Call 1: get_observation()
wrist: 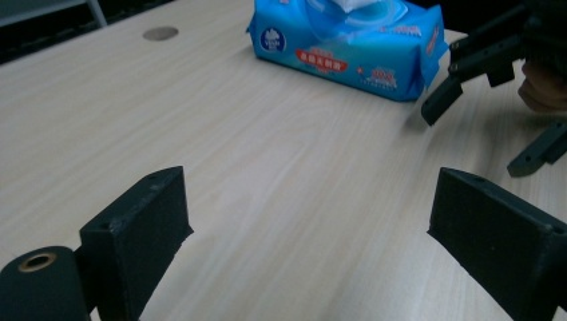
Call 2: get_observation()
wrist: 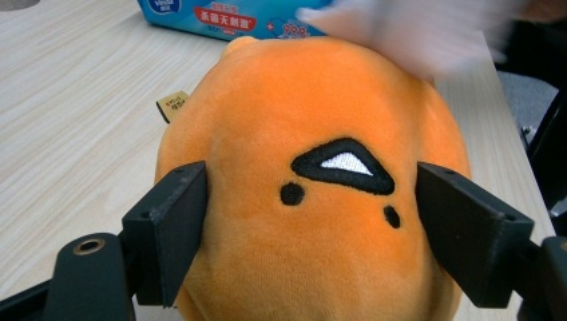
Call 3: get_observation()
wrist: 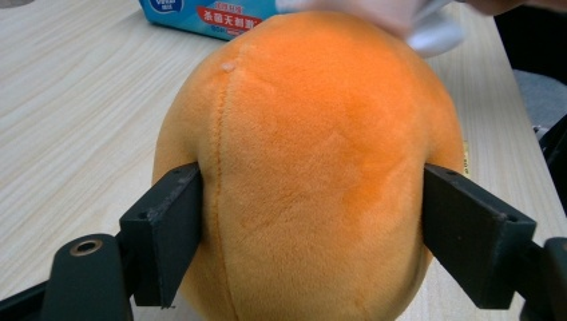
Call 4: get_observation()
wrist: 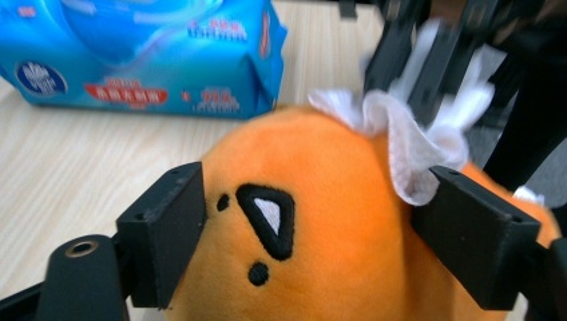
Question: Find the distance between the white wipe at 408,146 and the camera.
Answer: Estimated at 10.9 cm.

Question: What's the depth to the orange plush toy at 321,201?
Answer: Maybe 10.4 cm.

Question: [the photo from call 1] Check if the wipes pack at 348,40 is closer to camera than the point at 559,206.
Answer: No.

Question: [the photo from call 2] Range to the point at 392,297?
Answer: Around 6.6 cm.

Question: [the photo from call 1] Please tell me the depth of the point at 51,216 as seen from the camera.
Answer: It's roughly 20.4 cm from the lens.

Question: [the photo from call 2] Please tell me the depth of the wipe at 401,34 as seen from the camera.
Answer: It's about 11.5 cm away.

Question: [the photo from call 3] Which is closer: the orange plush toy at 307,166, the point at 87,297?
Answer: The point at 87,297, I think.

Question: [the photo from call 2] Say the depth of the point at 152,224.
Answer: Its depth is about 6.2 cm.

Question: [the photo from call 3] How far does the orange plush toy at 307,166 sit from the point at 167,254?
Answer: About 3.9 cm, straight-line.

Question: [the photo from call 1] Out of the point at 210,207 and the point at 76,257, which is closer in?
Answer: the point at 76,257

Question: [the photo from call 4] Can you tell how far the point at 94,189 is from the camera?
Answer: 19.4 cm from the camera.

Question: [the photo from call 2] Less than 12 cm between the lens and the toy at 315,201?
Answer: Yes.

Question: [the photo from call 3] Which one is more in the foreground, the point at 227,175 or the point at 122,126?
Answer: the point at 227,175

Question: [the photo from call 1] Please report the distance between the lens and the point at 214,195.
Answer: Maybe 21.9 cm.

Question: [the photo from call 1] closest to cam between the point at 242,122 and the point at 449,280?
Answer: The nearer one is the point at 449,280.

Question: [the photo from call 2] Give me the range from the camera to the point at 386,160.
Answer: Maybe 8.3 cm.

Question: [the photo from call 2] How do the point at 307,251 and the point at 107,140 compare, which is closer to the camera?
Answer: The point at 307,251 is the nearer one.

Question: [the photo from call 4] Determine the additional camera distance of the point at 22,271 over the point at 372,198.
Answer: My estimate is 5.4 cm.

